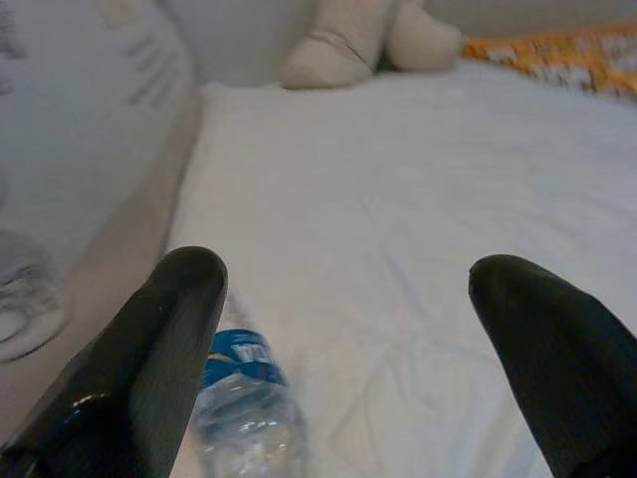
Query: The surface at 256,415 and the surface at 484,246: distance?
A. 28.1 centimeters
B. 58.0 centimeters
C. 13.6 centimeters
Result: A
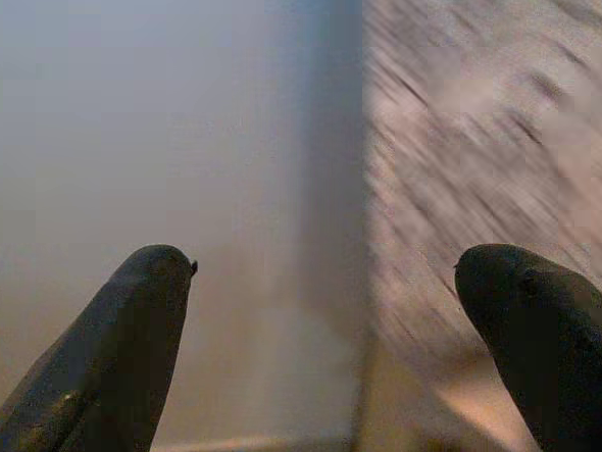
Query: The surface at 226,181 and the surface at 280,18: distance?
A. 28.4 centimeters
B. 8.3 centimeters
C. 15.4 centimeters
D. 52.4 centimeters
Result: C
